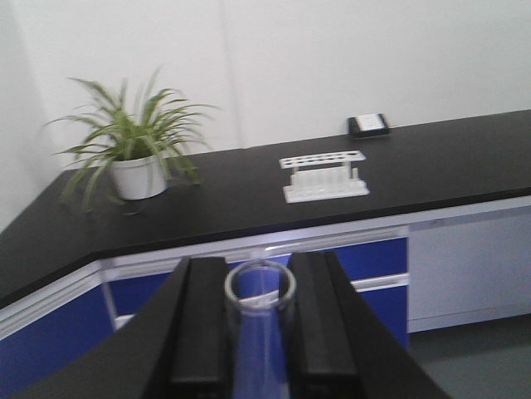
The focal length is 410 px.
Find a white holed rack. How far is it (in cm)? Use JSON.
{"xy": [336, 182], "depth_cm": 113.3}
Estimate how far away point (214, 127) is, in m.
1.625
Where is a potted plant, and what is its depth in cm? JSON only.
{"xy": [137, 145], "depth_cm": 116.9}
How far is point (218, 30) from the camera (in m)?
1.506
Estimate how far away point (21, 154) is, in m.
1.284
